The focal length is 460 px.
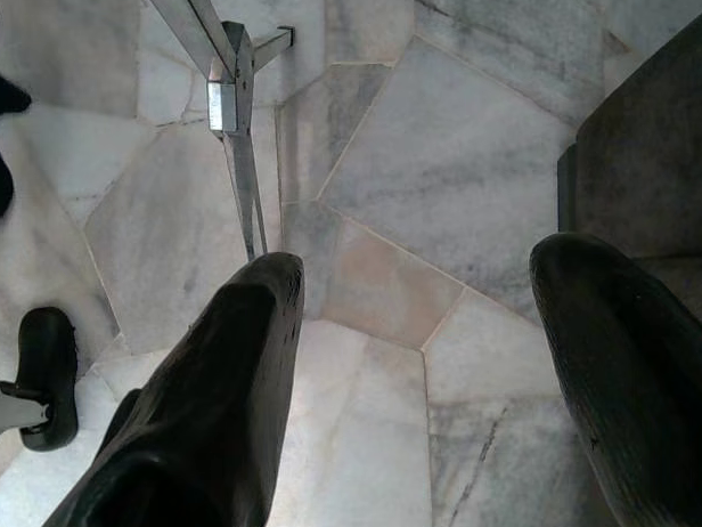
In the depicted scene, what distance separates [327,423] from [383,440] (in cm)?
8.5

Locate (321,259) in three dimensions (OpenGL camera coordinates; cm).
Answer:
(-4.1, 0.6, -66.1)

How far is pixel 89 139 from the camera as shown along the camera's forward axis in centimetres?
63.4

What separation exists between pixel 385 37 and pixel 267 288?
67.0 cm

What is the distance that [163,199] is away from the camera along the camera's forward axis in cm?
64.1

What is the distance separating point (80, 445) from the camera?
2.087 feet

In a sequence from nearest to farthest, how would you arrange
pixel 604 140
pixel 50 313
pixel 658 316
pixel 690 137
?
pixel 658 316 → pixel 690 137 → pixel 604 140 → pixel 50 313

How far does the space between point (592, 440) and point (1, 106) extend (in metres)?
0.786

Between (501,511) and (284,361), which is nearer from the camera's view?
(284,361)

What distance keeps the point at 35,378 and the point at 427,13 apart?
0.736m

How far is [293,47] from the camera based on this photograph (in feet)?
2.128

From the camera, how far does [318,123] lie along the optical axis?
655 millimetres

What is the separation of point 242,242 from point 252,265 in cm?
57.9

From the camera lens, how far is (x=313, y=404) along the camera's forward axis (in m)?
0.662

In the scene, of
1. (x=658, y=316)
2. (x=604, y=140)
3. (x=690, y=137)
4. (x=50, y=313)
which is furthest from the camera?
(x=50, y=313)

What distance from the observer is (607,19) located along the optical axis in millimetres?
683

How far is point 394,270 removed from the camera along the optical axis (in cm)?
66.8

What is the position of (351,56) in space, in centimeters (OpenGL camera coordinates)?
(0.1, 29.6, -65.5)

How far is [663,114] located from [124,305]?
674 mm

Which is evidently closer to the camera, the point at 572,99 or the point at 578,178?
the point at 578,178

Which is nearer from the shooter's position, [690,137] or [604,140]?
[690,137]

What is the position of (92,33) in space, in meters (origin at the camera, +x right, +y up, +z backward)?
(-0.356, 0.317, -0.630)

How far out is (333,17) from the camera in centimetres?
65.1
